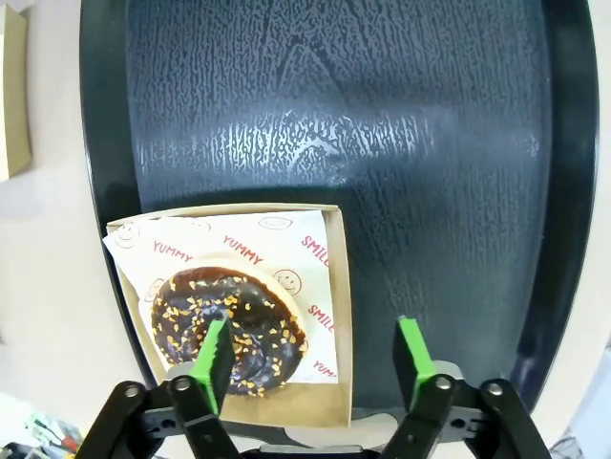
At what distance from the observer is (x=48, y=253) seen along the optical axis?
237mm

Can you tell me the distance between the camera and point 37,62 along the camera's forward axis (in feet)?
0.600

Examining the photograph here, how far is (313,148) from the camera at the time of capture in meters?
0.179

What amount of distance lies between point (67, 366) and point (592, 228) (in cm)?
47.6

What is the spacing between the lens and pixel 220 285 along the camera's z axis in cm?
17.7

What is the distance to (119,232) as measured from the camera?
17.2 centimetres

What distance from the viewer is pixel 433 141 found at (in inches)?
6.67

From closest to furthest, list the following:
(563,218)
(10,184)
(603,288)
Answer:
(563,218)
(603,288)
(10,184)

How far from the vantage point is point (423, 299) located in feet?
0.654

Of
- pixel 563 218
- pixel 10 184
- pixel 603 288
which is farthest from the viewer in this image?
pixel 10 184

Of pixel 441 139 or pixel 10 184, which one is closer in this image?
pixel 441 139

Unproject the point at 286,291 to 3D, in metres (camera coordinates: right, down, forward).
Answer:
(-0.010, 0.028, 0.178)

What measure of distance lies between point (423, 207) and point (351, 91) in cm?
7.3

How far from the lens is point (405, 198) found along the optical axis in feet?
0.594

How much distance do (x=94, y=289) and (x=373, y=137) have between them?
23.4 cm

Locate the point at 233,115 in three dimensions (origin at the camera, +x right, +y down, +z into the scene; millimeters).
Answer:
(-40, -66, 178)

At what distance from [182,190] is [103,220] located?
0.053 meters

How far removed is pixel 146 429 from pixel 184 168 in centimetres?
14.4

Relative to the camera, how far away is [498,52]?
0.148m

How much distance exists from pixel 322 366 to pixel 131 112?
193 mm

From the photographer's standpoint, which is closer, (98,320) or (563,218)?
(563,218)

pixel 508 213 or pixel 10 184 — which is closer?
pixel 508 213

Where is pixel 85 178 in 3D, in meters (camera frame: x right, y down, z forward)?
(-0.157, -0.042, 0.209)
